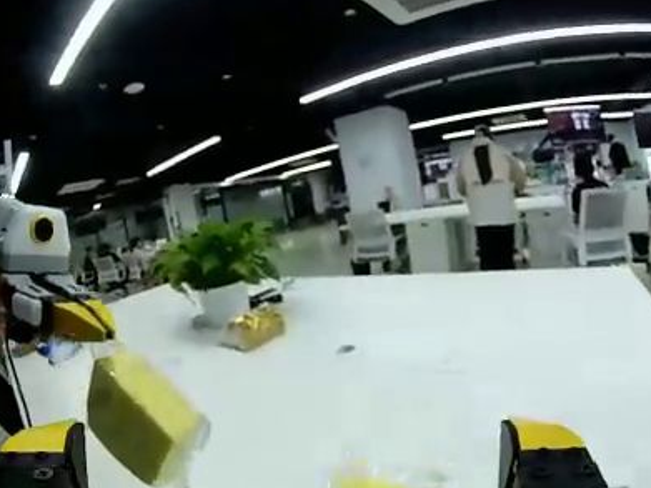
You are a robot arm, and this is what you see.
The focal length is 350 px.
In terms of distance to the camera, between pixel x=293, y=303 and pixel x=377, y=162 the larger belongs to pixel x=377, y=162.
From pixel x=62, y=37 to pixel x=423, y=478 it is 3.19 m.
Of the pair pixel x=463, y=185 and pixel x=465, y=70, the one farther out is pixel x=465, y=70.
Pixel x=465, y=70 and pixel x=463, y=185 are 3.03 m apart.
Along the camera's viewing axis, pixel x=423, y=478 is 0.31 m out.
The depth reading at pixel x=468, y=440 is 0.36 m.
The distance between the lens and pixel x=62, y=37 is 1.80 m.
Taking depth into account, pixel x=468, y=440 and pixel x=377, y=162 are 5.57 m apart.
